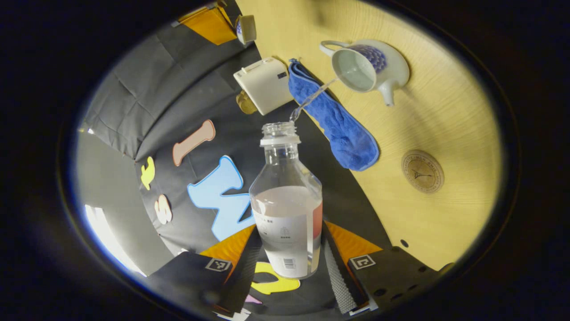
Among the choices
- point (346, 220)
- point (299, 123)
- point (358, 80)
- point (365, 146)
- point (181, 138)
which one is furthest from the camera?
point (181, 138)

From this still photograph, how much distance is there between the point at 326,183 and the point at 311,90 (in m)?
0.360

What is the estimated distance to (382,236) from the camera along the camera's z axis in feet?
1.427

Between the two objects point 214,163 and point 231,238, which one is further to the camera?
point 214,163

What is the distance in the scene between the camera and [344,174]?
50.4 centimetres

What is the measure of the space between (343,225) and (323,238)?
1.488 ft

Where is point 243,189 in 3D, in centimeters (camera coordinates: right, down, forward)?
(-16.8, 12.2, 54.3)

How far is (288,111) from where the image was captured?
1.871 ft

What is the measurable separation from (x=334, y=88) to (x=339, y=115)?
0.077m

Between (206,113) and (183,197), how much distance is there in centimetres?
51.8

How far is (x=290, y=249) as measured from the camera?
10.1cm

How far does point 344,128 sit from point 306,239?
30.7 centimetres

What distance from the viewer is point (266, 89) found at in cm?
43.6

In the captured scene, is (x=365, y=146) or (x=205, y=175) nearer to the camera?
(x=365, y=146)

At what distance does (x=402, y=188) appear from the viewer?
0.810 ft

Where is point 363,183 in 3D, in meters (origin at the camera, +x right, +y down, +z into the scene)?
(0.279, 0.086, 0.450)

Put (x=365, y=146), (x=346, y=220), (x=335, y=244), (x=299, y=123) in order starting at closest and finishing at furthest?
1. (x=335, y=244)
2. (x=365, y=146)
3. (x=346, y=220)
4. (x=299, y=123)

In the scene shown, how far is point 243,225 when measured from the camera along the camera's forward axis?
1.708 ft

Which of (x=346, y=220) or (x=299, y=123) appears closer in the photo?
(x=346, y=220)

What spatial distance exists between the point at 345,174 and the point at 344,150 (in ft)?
0.658

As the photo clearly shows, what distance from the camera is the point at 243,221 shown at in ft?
1.718

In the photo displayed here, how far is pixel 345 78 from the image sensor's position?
135mm

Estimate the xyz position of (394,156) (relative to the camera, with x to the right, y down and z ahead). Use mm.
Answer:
(223, -13, 229)
